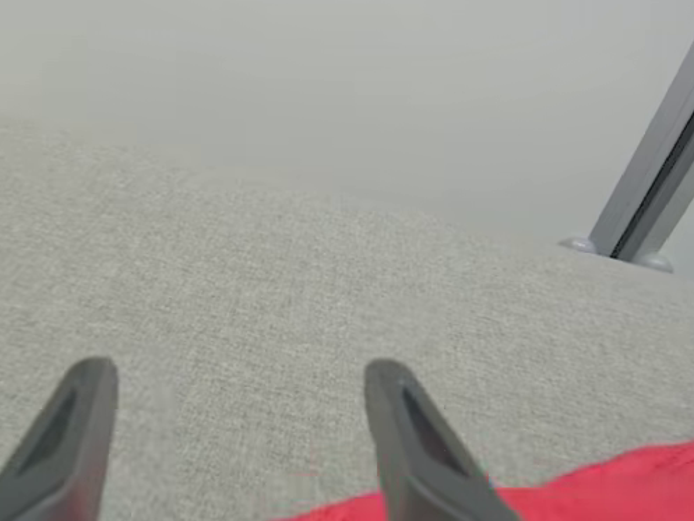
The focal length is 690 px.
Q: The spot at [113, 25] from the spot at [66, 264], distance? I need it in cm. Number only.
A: 44.6
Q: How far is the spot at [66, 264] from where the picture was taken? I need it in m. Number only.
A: 0.265
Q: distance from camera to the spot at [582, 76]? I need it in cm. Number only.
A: 63.6
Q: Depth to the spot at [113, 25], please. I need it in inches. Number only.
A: 25.2
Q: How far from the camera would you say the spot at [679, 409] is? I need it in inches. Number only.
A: 10.8
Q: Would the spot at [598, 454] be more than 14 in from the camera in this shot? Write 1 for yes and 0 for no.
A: 0
